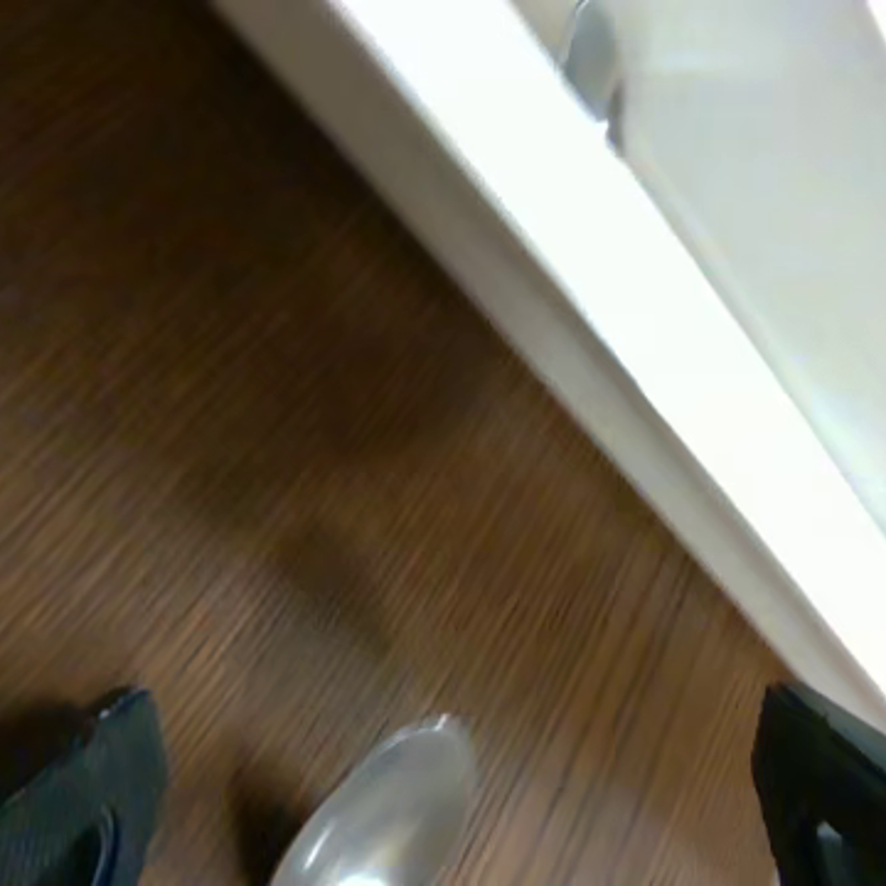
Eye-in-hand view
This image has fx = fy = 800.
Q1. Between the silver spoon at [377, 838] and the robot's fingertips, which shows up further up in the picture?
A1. the robot's fingertips

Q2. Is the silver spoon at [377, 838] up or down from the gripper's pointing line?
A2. down

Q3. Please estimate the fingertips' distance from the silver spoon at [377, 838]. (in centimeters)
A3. 3.0

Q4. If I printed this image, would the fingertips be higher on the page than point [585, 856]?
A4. yes

